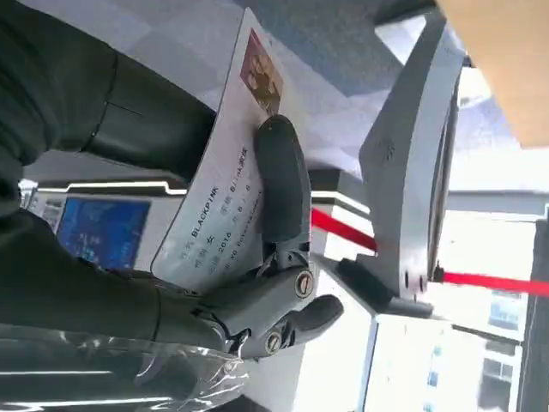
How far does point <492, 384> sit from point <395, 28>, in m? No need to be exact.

2.8 m

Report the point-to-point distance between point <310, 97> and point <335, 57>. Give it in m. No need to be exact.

0.4 m

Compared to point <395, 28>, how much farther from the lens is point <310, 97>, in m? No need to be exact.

0.7 m

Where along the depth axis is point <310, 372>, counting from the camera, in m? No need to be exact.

2.9 m

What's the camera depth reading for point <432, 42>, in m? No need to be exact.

1.3 m

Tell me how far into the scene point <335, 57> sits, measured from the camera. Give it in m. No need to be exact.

1.7 m

